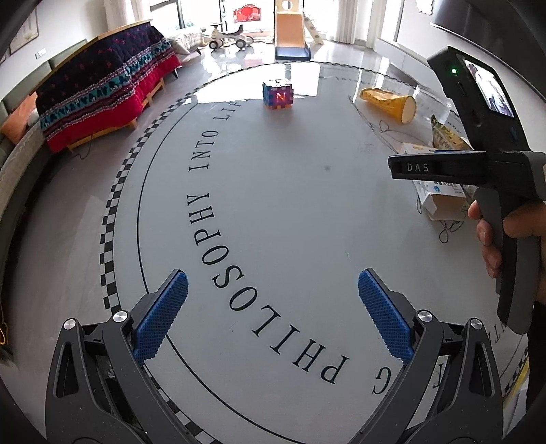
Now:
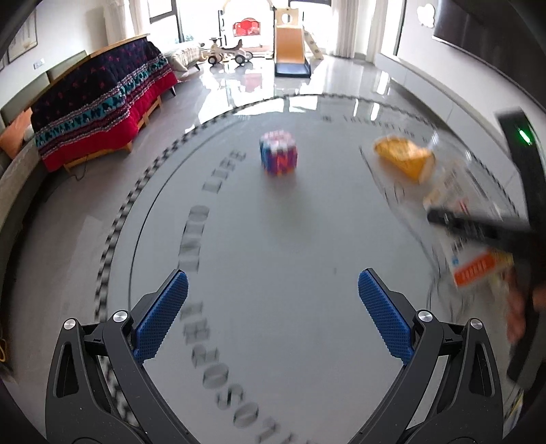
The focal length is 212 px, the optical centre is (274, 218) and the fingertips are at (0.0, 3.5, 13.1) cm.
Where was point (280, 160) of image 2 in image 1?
[279, 96]
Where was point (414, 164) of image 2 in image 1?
[396, 104]
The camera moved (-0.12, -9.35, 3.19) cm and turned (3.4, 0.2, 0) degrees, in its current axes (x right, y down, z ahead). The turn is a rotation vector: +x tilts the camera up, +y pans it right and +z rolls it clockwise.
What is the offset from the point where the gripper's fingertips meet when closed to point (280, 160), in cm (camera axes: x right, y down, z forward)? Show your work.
Match in image 1: (279, 96)
Lens distortion: too large to triangulate
Depth by eye ≈ 25.5 cm
Right of the camera ≈ 0.8 cm
Down from the camera ≈ -7.2 cm
From the fingertips = (right, down, depth) − fingertips = (0.8, -7.2, 25.5) − (0.0, 3.5, 13.1) = (0.8, -10.7, 12.4) cm
Would the fingertips close on that exact spot? no
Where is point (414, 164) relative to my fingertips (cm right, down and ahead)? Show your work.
Match in image 1: (396, 104)
Lens distortion: too large to triangulate
Depth by eye ≈ 24.6 cm
Right of the camera ≈ 20.0 cm
Down from the camera ≈ -7.7 cm
From the fingertips = (right, down, depth) − fingertips = (20.0, -7.7, 24.6) − (0.0, 3.5, 13.1) = (20.0, -11.2, 11.5) cm
Would the fingertips close on that exact spot? no
